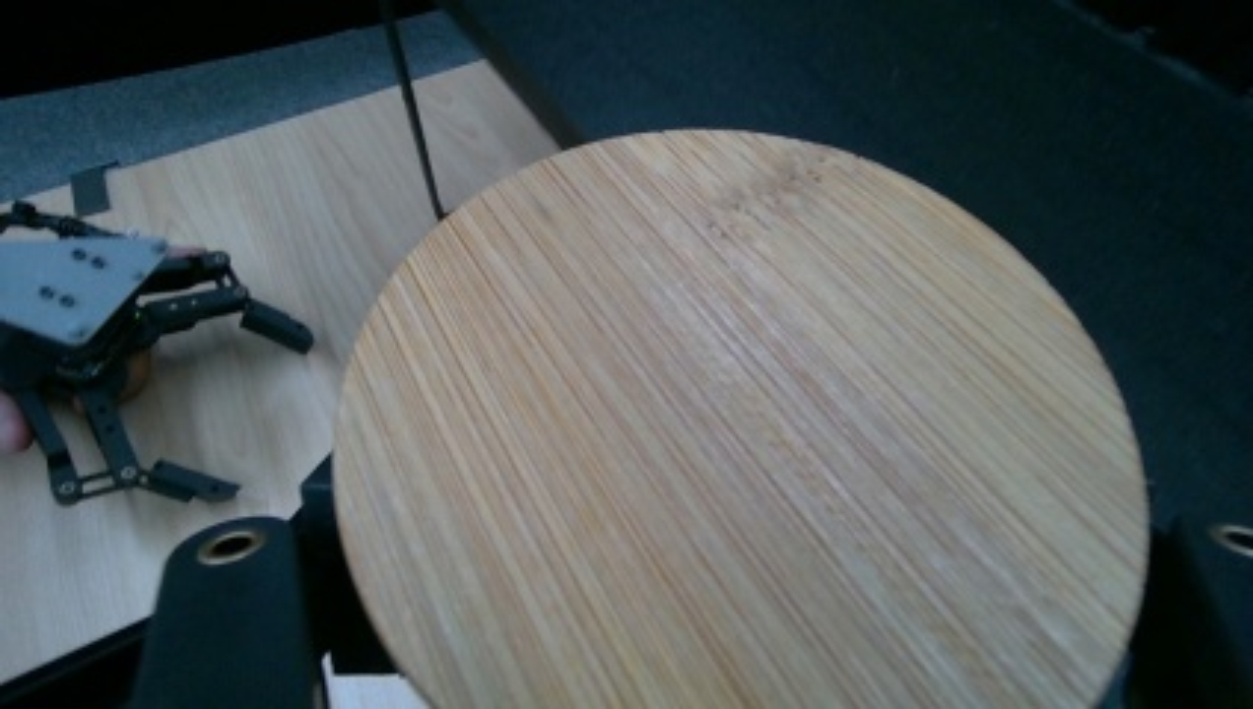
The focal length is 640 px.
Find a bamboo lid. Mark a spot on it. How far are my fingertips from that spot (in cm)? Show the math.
Where the fingertips would meet: pixel (676, 391), depth ≈ 11.2 cm
Bamboo lid: pixel (740, 412), depth ≈ 6.9 cm
Ahead = object depth − fingertip depth = 6.9 − 11.2 = -4.3 cm
Right of the fingertips ≈ 0.4 cm
Down from the fingertips ≈ 0.0 cm
Straight-line distance = √(ahead² + right² + down²) = √((-4.3)² + 0.4² + 0.0²) = 4.3 cm
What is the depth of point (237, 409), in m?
0.367
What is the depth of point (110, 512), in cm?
33.5
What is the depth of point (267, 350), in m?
0.387
